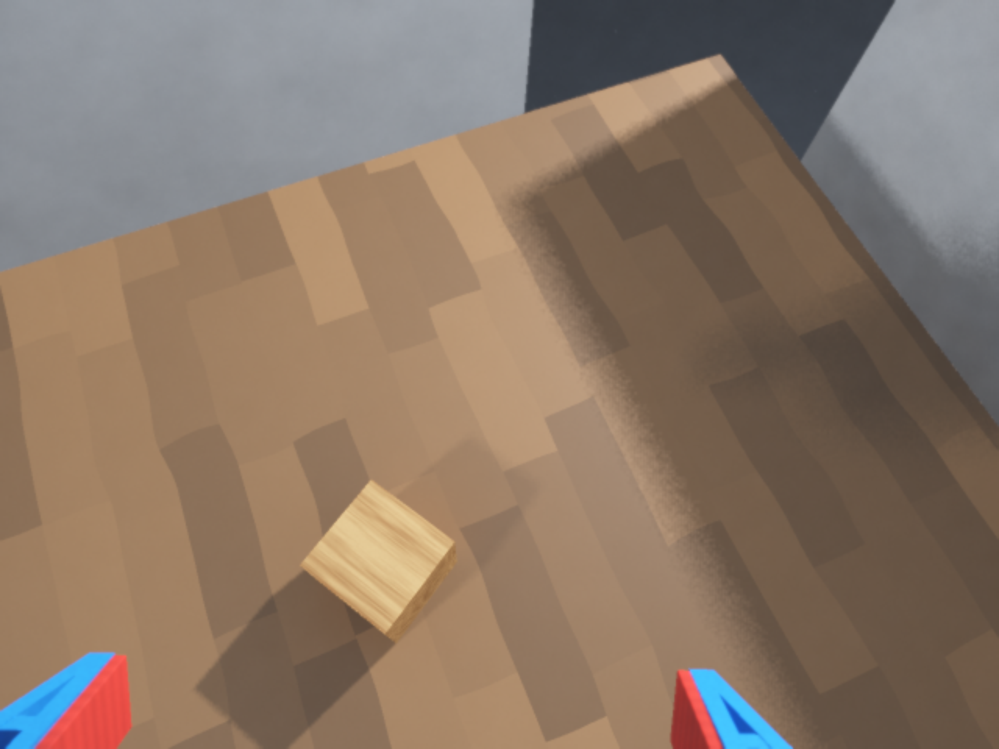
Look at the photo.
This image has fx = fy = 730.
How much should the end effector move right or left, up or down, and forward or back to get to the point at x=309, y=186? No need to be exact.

The arm brings its fingertips to the point at x=309, y=186 by translating the gripper 69 millimeters to the left, 82 millimeters up and 250 millimeters forward.

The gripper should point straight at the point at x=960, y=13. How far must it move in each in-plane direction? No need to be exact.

The planar move that aligns the end effector with the point at x=960, y=13 is 260 millimeters to the right and 173 millimeters up.

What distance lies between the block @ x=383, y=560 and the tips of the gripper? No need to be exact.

The separation between the fingertips and the block @ x=383, y=560 measures 126 millimeters.

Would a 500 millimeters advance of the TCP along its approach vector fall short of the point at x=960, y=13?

No.

